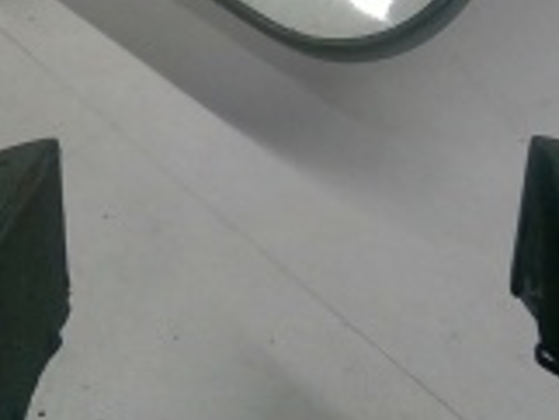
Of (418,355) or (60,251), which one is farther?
(418,355)

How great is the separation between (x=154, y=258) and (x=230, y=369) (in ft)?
0.099

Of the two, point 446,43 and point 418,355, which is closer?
point 418,355

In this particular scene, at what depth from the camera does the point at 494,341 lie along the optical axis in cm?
16.1

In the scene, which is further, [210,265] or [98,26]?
[98,26]

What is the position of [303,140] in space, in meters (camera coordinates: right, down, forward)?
(0.006, -0.017, 0.188)

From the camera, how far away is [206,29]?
0.685 ft

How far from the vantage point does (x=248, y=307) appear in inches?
6.27

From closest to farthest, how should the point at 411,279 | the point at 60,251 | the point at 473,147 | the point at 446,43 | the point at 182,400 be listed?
1. the point at 60,251
2. the point at 182,400
3. the point at 411,279
4. the point at 473,147
5. the point at 446,43

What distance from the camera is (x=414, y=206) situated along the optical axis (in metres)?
0.179

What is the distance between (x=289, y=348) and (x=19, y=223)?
8.6 cm

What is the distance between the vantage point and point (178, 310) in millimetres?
157

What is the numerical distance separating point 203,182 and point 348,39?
0.048 metres

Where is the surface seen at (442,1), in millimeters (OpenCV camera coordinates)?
(33, -43, 155)

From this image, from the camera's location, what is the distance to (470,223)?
0.178 m

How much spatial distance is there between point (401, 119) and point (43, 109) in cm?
9.1

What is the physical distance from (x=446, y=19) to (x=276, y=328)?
73mm

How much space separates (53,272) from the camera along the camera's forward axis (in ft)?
0.304

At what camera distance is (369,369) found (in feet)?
0.505

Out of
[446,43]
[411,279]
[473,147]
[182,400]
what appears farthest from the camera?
[446,43]

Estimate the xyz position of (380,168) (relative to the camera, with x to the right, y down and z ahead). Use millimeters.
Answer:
(24, -10, 186)

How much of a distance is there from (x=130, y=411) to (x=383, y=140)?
9.1 cm

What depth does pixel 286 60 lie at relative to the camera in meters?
0.205
